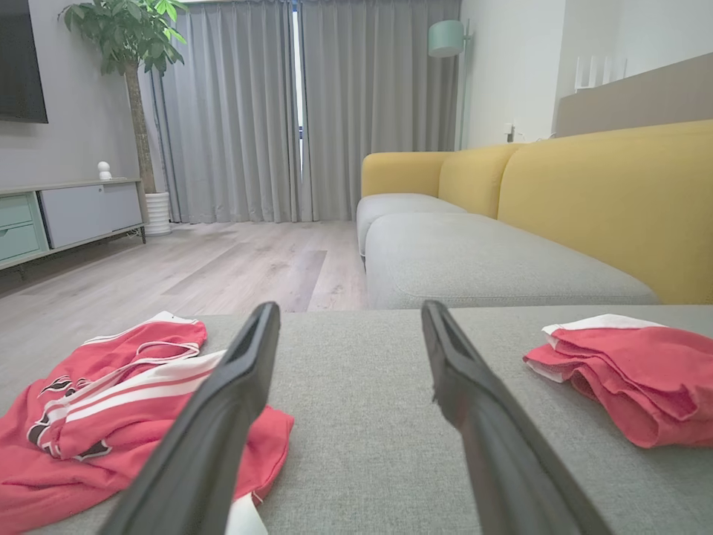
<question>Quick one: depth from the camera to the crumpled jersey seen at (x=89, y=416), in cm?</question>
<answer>24 centimeters</answer>
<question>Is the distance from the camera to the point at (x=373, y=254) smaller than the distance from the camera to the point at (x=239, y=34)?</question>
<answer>yes</answer>
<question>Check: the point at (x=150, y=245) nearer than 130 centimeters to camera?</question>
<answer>no</answer>
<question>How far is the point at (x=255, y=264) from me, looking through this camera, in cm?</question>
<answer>222 centimeters</answer>
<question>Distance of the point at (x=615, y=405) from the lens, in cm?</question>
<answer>27 centimeters</answer>
